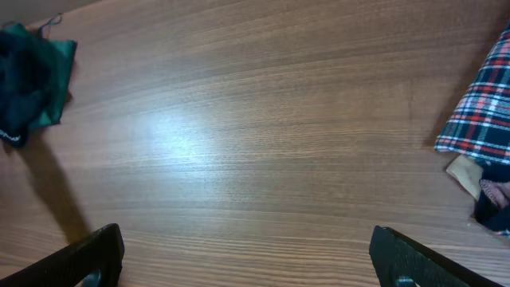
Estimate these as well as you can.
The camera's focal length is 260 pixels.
The plaid shirt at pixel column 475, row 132 lies to the gripper's right.
The approach depth from the fingertips to the plaid shirt is about 0.211 metres.
